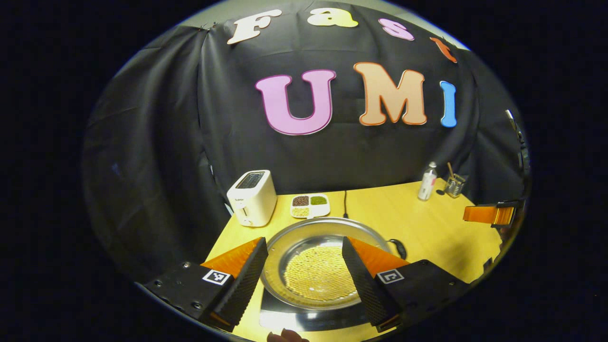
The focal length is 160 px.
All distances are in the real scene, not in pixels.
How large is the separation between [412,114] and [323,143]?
42.4cm

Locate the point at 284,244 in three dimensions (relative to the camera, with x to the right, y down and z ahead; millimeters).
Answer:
(-47, 193, 327)

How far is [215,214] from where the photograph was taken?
674mm

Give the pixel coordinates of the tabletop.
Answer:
(427,232)

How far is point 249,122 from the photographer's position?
0.564 meters

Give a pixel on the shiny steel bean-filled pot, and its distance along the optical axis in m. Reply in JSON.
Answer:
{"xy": [285, 247], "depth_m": 0.325}

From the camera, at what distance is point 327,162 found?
0.638 meters

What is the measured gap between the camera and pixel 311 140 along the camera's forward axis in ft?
1.939

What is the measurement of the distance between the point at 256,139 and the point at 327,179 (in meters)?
0.368

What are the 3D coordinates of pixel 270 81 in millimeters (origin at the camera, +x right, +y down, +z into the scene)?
(-131, -398, 470)

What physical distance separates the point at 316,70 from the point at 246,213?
2.044ft

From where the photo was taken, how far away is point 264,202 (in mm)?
504

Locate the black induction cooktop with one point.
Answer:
(294, 320)

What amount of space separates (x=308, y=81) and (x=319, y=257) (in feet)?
2.074

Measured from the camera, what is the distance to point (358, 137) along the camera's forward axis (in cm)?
56.9

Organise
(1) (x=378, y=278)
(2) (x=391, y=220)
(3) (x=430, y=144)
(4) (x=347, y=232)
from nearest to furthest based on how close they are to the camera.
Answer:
(1) (x=378, y=278) → (4) (x=347, y=232) → (2) (x=391, y=220) → (3) (x=430, y=144)

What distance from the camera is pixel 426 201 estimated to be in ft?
1.657

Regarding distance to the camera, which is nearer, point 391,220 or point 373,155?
point 391,220

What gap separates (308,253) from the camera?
335 mm
